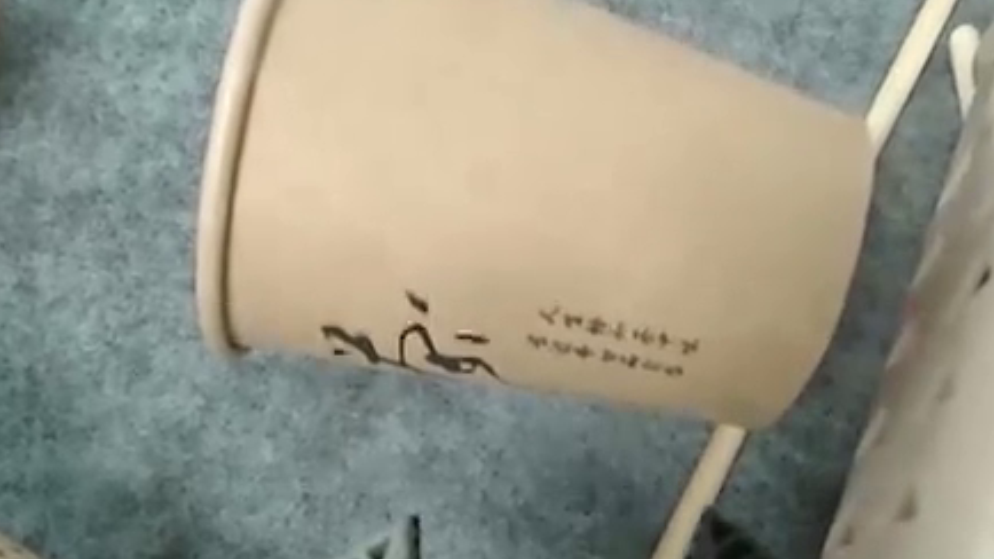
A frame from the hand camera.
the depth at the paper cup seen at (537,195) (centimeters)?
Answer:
Approx. 13.6 centimeters
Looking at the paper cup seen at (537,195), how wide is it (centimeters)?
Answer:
Approx. 5.6 centimeters
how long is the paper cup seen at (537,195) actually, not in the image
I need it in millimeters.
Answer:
Approx. 86 millimeters
